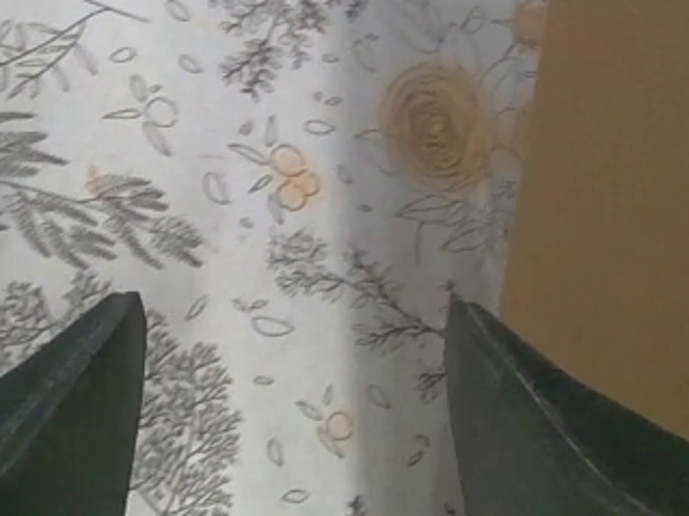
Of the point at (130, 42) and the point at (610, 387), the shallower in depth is the point at (610, 387).
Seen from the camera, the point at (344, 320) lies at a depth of 25 centimeters.
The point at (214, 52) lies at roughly 25 centimeters from the camera.
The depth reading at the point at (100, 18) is 23 centimeters.
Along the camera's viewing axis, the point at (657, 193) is 17 centimeters out.
